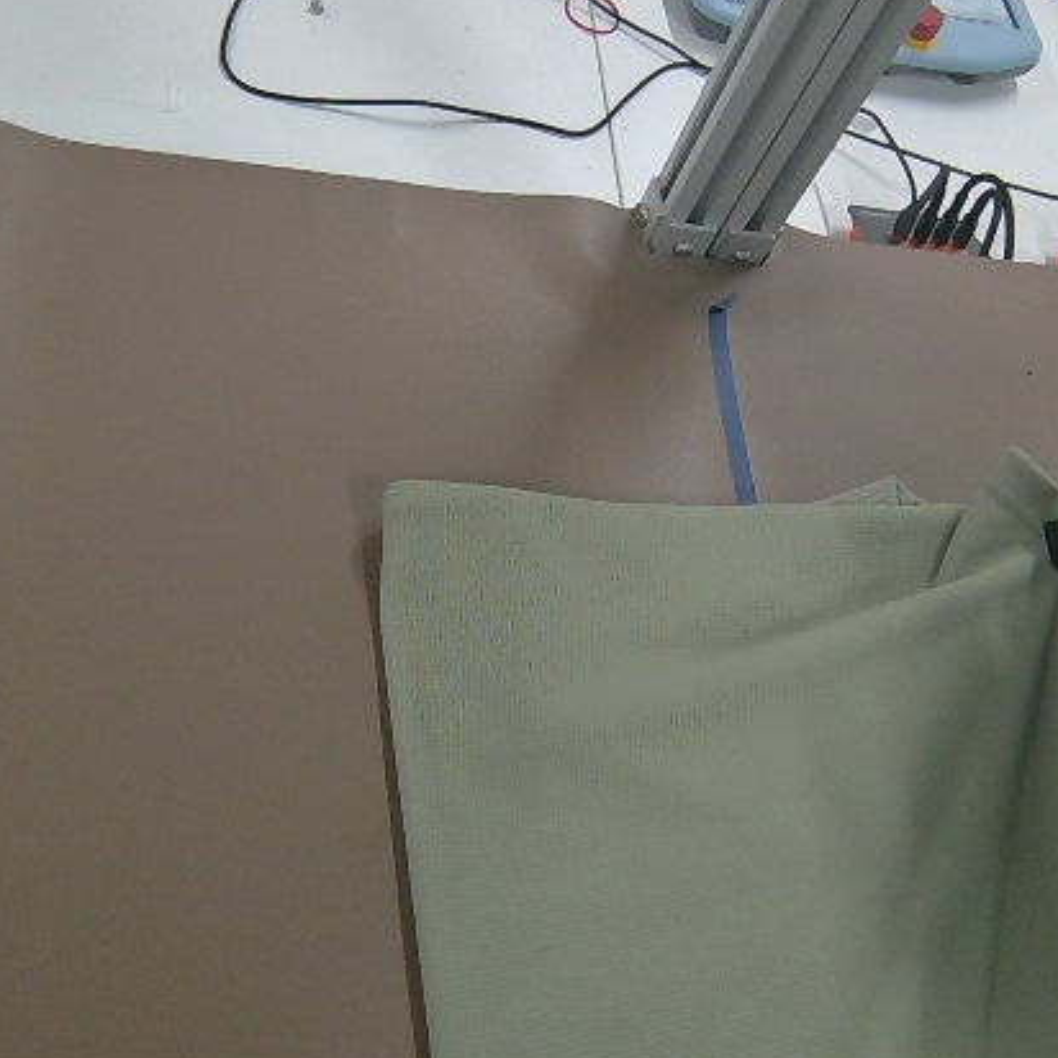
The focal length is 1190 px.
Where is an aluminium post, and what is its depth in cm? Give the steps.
Pixel: (794, 65)
Endpoints: (744, 13), (869, 94)
Apparent size = √((869 - 744)² + (94 - 13)²) = 149 px
Actual size ≈ 6.8 cm
Depth = focal length · actual size / apparent size = 1190 · 6.8 / 149 = 54.3 cm
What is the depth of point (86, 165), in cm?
53.0
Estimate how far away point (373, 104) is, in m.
0.747
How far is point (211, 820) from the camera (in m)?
0.417
